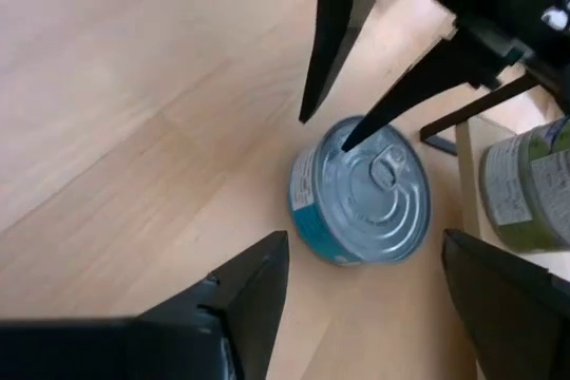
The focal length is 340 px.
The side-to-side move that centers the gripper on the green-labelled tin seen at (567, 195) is twelve centimetres right.
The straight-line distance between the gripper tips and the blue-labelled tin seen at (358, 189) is eight centimetres.
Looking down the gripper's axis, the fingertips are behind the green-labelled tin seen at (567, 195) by eight centimetres.
